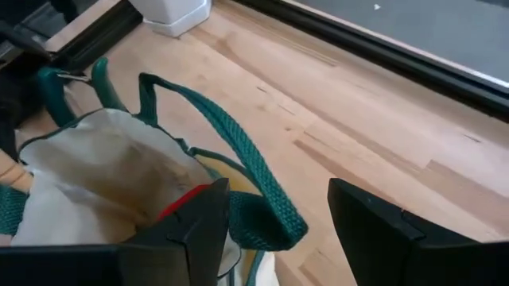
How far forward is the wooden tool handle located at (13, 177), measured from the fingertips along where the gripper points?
approximately 45 mm
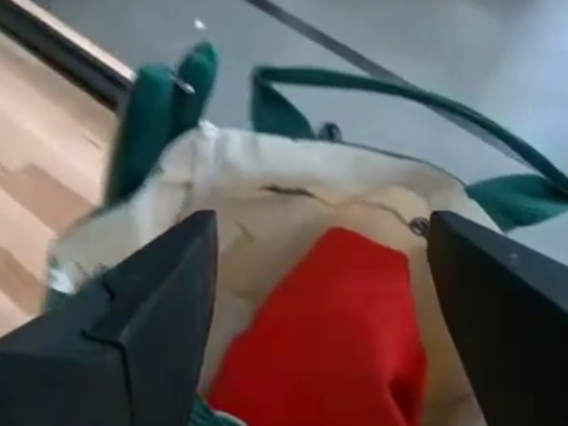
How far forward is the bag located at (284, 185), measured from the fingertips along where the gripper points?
approximately 107 mm
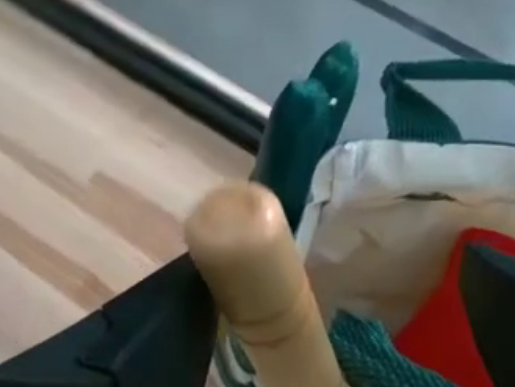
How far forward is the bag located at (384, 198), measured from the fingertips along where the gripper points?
approximately 91 mm
